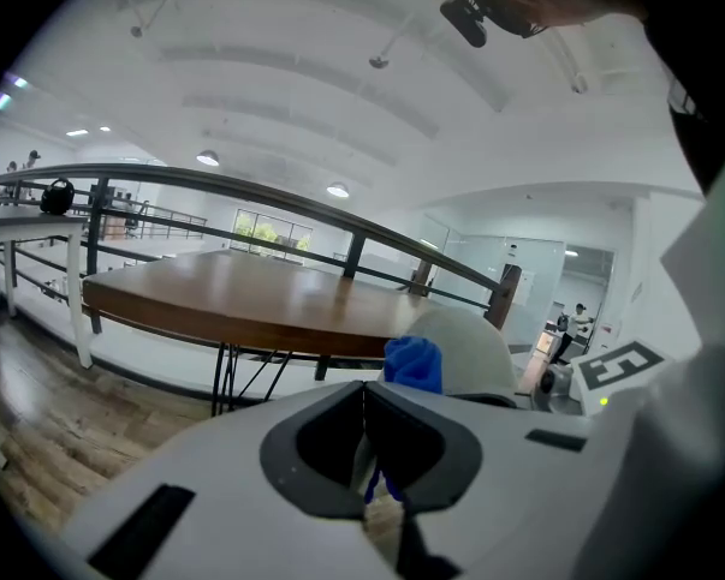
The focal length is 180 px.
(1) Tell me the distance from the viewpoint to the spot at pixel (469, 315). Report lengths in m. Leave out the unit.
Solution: 0.24
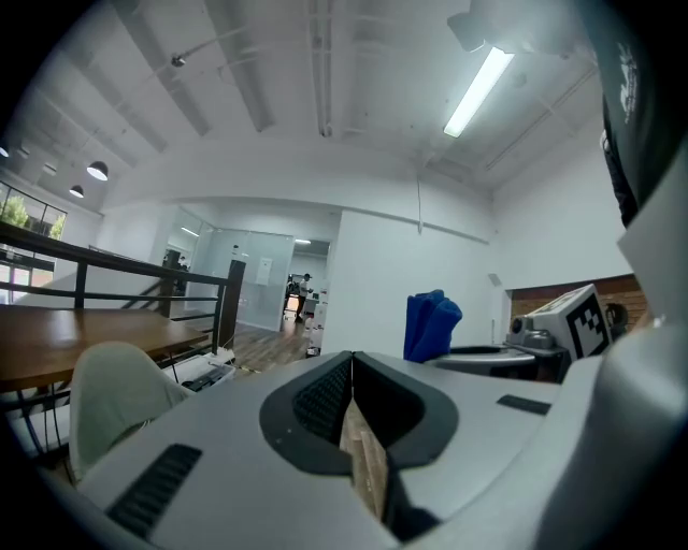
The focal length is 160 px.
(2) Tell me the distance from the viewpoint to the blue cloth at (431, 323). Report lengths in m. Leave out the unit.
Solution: 0.12
